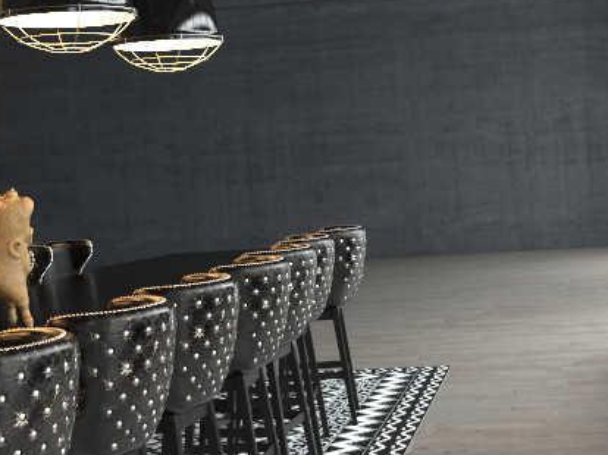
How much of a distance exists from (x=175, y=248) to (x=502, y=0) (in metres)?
6.09

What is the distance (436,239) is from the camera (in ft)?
62.1

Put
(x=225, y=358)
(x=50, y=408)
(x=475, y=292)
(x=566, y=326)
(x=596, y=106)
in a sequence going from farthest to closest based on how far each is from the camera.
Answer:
(x=596, y=106) > (x=475, y=292) > (x=566, y=326) > (x=225, y=358) > (x=50, y=408)

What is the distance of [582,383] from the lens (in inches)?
314

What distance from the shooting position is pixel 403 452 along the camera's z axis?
6.48 metres

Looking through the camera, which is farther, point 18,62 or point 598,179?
point 18,62

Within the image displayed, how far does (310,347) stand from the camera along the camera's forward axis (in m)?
6.88

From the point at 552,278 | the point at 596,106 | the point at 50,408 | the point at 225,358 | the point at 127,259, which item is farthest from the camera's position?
the point at 127,259

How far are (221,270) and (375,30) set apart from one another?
14.2 m

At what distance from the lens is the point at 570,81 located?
60.4 feet

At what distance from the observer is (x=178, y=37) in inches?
275

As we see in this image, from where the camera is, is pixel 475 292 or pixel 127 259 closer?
pixel 475 292

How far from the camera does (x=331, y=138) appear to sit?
1915 cm

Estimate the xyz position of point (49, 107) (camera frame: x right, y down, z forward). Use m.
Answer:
(-3.83, -1.81, 19.99)

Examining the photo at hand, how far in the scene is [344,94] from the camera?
751 inches

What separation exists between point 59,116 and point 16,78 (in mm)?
878

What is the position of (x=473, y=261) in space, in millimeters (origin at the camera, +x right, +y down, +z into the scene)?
(2278, 463, 17376)

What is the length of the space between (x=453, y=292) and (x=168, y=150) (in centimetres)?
718

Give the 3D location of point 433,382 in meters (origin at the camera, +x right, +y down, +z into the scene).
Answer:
(0.84, 1.00, 8.40)

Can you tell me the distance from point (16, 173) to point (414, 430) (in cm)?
1421

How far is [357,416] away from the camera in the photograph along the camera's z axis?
295 inches

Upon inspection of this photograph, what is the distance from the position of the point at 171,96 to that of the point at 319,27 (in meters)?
2.46

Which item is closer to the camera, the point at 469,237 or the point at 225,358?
the point at 225,358
